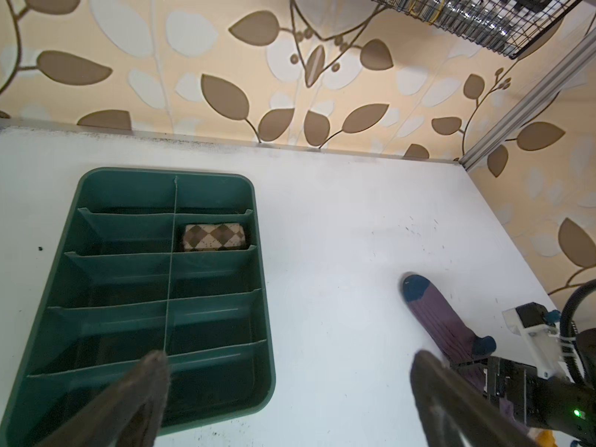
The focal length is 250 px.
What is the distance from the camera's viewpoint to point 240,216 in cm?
38.9

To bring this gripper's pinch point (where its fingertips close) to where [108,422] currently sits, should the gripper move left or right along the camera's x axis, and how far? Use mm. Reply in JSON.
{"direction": "left", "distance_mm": 46}

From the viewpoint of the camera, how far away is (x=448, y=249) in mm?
580

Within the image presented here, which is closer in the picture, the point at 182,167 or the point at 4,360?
the point at 4,360

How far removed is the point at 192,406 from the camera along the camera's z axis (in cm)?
30.6

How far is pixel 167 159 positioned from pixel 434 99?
2.065 feet

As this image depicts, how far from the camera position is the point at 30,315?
30.6 cm

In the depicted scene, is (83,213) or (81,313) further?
(83,213)

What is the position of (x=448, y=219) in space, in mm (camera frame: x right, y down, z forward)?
(375, -8, 636)

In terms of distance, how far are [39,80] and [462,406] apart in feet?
2.177

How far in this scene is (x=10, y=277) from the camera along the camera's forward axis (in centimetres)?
31.9

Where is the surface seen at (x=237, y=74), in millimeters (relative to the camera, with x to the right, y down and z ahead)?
(-118, -268, 476)

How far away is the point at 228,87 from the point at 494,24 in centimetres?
42.6

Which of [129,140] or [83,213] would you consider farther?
[129,140]

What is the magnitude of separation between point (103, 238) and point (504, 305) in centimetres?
76.3

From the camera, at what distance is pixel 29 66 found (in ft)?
1.308

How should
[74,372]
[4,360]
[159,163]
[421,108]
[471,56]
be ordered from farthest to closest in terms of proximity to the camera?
1. [421,108]
2. [471,56]
3. [159,163]
4. [4,360]
5. [74,372]

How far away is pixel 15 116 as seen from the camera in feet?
1.489

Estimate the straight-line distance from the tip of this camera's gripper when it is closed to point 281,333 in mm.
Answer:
308

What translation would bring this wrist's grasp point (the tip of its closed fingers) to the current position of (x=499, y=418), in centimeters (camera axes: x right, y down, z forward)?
(5.4, -0.5, -3.0)

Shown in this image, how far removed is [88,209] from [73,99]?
0.255m

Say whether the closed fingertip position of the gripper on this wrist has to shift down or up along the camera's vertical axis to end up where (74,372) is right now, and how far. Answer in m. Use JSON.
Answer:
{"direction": "down", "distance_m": 0.092}

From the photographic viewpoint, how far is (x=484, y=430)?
62 mm

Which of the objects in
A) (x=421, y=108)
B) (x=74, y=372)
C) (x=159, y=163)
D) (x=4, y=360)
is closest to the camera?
(x=74, y=372)

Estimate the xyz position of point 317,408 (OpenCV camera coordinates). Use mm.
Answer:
(26, 240, 345)

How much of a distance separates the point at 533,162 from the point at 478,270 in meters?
0.352

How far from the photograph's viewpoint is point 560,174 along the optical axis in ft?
2.073
